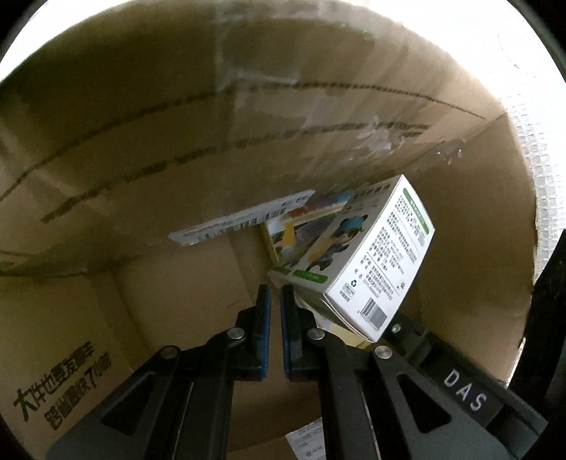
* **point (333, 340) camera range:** 77 mm
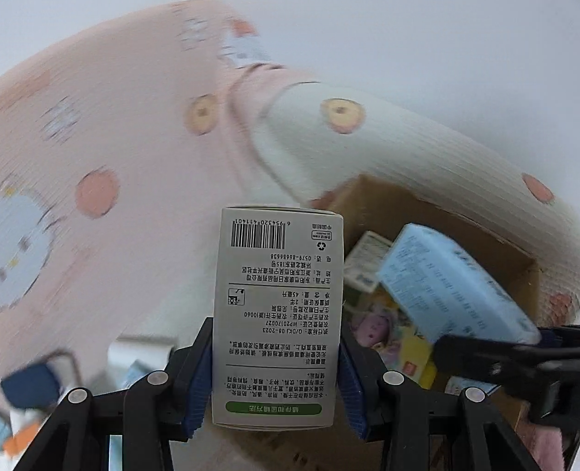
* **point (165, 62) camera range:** 330 mm
